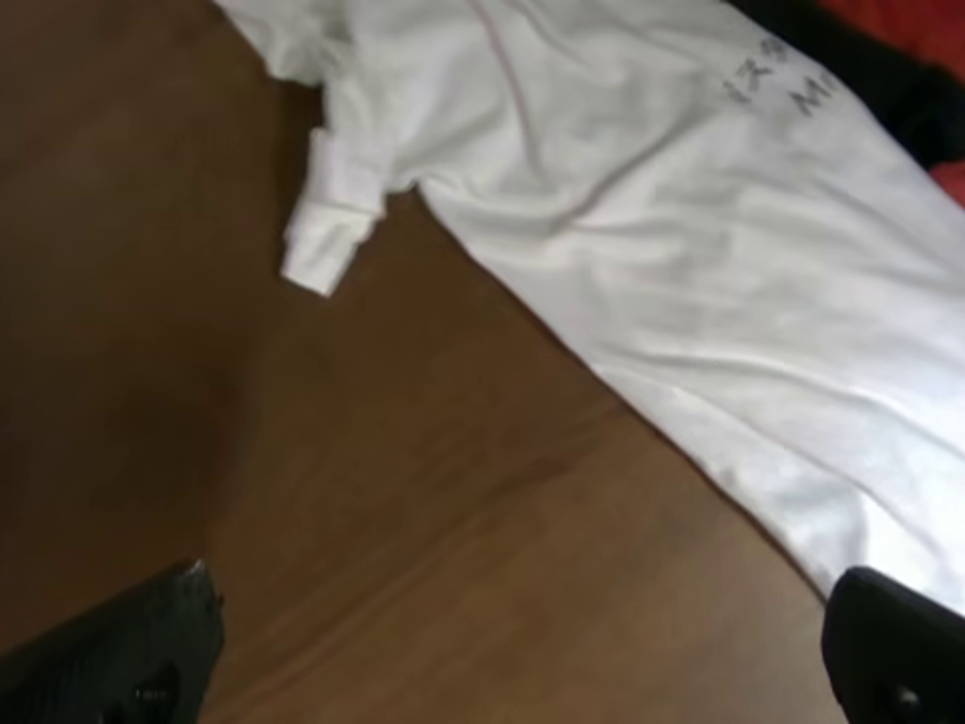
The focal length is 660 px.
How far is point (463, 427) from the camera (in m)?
0.319
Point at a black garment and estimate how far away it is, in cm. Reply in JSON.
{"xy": [931, 113], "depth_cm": 31.9}
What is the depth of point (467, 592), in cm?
30.4
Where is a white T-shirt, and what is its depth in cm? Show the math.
Position in the image: (654, 167)
Opposite edges: (639, 409), (833, 77)
Apparent span = sqrt((833 - 639)**2 + (409 - 77)**2) = 385 px
True span ~ 18.6 cm
Distance from the camera = focal length * true span / apparent span = 660 * 18.6 / 385 = 31.9 cm
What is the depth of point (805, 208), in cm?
30.4
